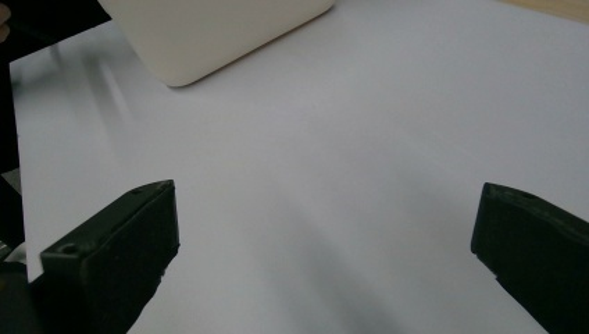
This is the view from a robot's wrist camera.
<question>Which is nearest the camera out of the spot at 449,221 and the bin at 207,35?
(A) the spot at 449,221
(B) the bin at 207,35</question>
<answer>(A)</answer>
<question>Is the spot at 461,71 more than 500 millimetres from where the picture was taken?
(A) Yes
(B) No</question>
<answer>(B)</answer>
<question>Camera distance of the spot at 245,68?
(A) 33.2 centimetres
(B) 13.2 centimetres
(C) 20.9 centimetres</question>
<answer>(A)</answer>
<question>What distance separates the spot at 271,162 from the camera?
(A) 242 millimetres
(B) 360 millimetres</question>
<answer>(A)</answer>
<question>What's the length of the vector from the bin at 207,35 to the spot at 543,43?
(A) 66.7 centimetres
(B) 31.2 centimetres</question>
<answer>(B)</answer>
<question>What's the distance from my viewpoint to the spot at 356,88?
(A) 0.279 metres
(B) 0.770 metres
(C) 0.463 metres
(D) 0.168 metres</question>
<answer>(A)</answer>
